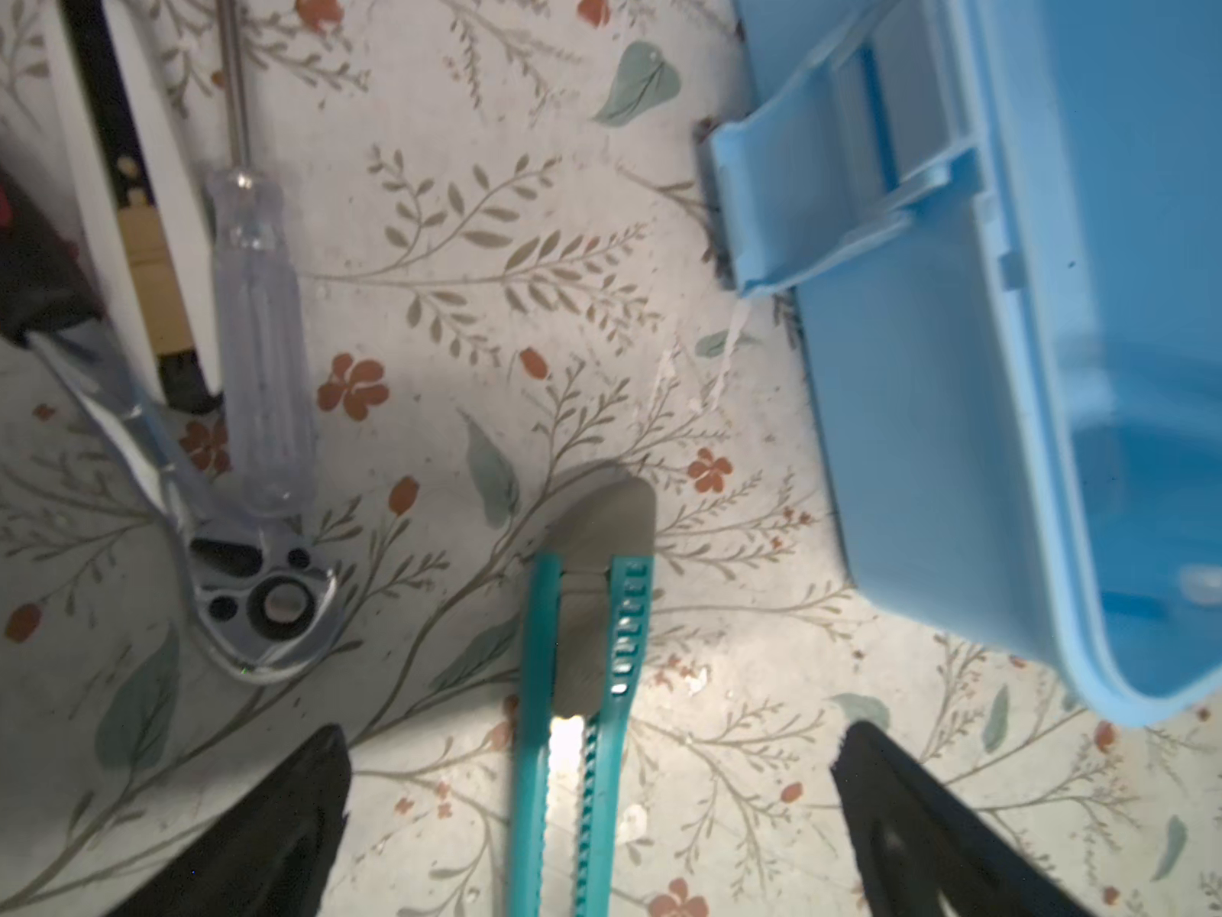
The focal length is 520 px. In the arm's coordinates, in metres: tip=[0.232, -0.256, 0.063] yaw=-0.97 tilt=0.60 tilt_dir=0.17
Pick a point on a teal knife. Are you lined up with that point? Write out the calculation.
Teal knife: at (579, 634)
Where the gripper would land if lowered straight down: (546, 683)
Gap right in the image ~ 0.008 m
Gap up in the image ~ 0.012 m
Image right, in the arm's axes = (cos(yaw), sin(yaw)) = (cos(-0.97), sin(-0.97)) = (0.565, -0.825)
Image up, in the arm's axes = (-sin(yaw), cos(yaw)) = (0.825, 0.565)
Move = gap right * image right + gap up * image up = 0.008 * (0.565, -0.825) + 0.012 * (0.825, 0.565) = (0.014, 0.000) m
New position = tip + move = (0.232, -0.256) + (0.014, 0.000) = (0.246, -0.256) m
Distance to move = sqrt(0.014**2 + 0.000**2) = 0.014 m
Lined up (within 0.02 m)? 0.014 < 0.02, so yes
